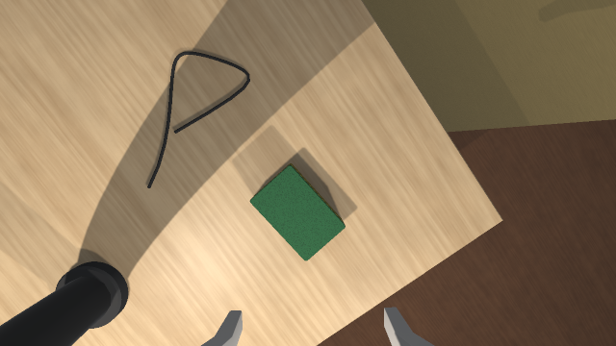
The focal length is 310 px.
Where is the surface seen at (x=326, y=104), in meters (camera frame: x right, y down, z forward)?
(0.026, -0.094, 0.420)

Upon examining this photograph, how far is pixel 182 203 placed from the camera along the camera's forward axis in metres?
0.429

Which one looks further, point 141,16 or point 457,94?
point 457,94

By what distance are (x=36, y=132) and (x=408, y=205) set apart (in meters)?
0.521

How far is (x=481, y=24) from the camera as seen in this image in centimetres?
64.4

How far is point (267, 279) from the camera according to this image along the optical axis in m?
0.442

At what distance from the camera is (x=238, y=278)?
1.447ft

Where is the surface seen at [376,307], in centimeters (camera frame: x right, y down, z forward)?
(27.2, 53.1, 121.2)

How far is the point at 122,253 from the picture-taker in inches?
17.06

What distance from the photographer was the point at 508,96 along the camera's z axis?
707 mm

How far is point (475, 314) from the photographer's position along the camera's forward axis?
4.019 ft

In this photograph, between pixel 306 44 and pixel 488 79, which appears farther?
pixel 488 79

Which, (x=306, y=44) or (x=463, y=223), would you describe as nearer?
(x=306, y=44)

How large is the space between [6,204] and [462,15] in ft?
2.920

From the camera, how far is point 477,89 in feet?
2.600

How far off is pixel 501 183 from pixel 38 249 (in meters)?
1.349

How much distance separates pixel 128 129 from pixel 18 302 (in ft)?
0.974

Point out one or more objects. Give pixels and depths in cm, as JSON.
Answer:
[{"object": "sponge", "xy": [297, 212], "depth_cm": 39.7}]
